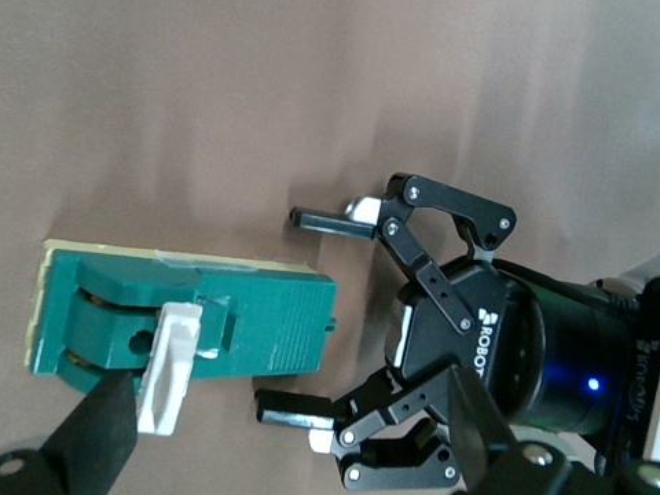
(1) Longest side of the load switch — how long?
Solution: 4.3 cm
(2) How wide does the load switch measure?
Solution: 1.4 cm
(3) The load switch — depth?
Solution: 17.4 cm
